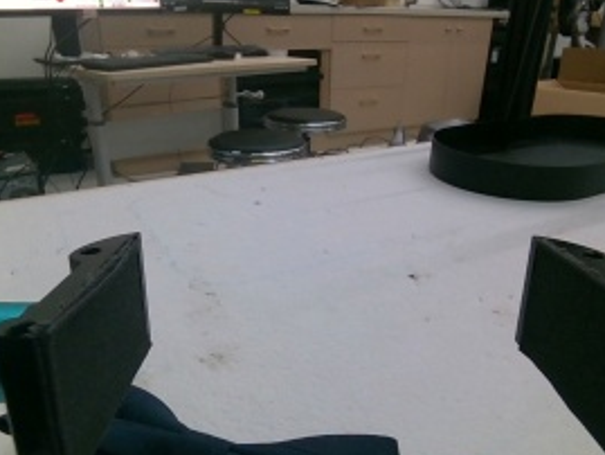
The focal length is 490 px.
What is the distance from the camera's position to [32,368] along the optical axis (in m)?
0.062

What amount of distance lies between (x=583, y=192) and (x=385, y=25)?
2.747 m

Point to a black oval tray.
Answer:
(561, 158)

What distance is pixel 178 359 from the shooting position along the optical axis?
0.691ft

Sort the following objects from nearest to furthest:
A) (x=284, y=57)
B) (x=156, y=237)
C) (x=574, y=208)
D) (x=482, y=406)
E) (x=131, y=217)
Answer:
(x=482, y=406), (x=156, y=237), (x=131, y=217), (x=574, y=208), (x=284, y=57)

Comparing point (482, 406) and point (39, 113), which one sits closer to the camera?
point (482, 406)

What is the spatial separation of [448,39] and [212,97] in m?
1.652

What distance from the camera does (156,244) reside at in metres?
0.318

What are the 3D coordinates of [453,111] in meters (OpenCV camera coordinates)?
(1.008, -0.777, 3.331)

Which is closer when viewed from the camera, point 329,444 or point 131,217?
point 329,444

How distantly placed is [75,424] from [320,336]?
0.168 m

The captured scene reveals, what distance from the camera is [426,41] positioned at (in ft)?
10.034

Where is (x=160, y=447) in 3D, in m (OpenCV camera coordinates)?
(-0.042, 0.065, 0.142)

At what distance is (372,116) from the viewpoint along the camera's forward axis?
120.21 inches

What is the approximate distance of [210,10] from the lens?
73.20 inches

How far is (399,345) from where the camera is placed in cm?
22.3

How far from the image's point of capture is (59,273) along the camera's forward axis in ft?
0.918

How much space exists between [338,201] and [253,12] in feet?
5.782
